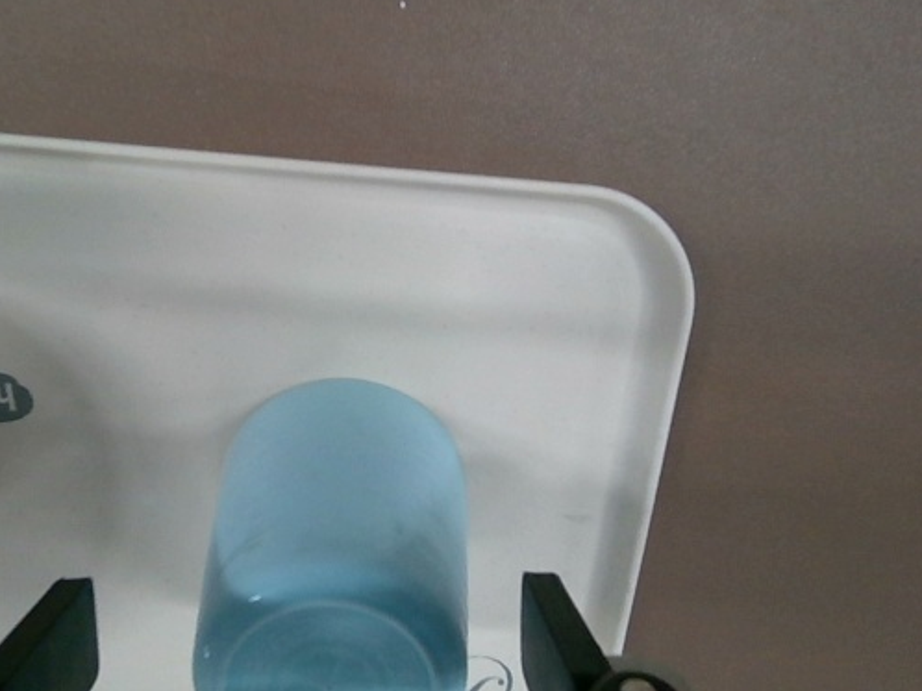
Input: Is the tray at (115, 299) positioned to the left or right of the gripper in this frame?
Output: Left
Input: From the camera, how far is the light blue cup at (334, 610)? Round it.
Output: 13 cm
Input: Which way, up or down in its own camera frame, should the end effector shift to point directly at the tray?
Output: Up
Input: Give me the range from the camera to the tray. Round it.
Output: 21 cm
